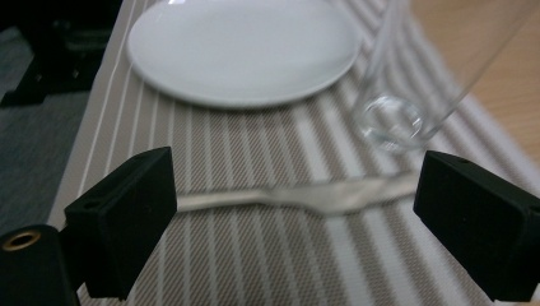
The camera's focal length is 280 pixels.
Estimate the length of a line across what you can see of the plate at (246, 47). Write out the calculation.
Real size ≈ 18.8 cm
Opposite edges: (127, 54), (357, 54)
Size in the image = 357 − 127 = 230 px
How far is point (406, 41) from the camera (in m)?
0.140
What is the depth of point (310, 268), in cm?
14.1
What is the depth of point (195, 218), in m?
0.157
